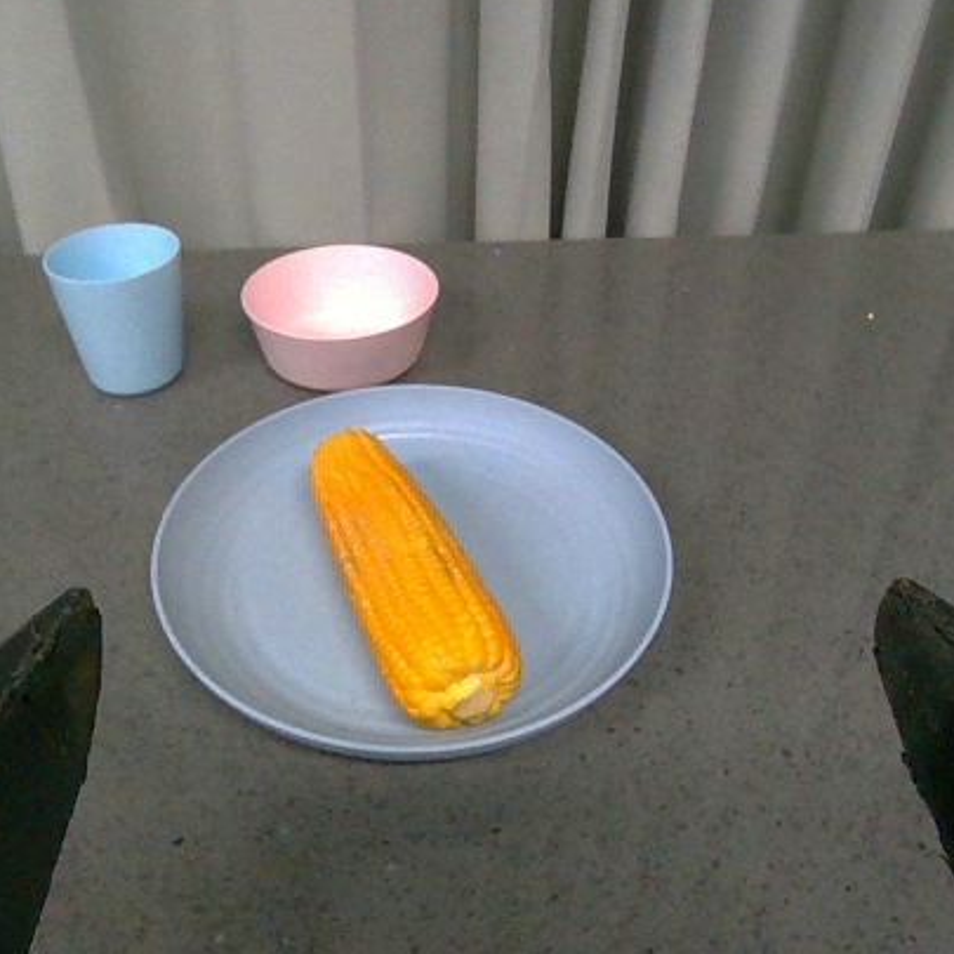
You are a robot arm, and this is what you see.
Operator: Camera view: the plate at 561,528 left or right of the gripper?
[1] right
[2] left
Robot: 1
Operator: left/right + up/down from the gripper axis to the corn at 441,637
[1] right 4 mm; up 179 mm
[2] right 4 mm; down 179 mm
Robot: 2
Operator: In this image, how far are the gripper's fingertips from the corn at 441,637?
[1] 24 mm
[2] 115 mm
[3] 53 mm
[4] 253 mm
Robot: 4
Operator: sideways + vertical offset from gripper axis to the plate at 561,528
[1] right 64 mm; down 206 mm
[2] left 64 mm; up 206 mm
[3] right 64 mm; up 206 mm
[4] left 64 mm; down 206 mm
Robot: 1
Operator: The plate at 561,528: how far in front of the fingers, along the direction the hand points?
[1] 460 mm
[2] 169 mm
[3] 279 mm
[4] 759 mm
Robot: 3
